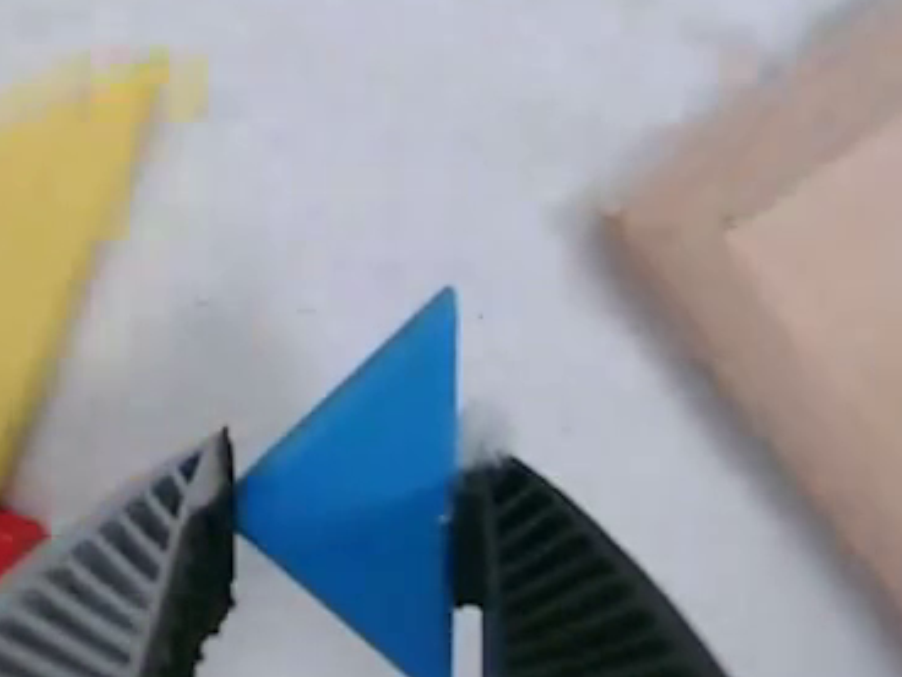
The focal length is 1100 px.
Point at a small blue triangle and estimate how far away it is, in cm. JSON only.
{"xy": [344, 501], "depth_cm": 11.5}
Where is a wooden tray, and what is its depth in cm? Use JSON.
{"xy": [873, 244], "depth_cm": 14.4}
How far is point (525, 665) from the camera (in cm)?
9.1
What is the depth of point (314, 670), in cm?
16.4
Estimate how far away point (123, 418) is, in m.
0.159
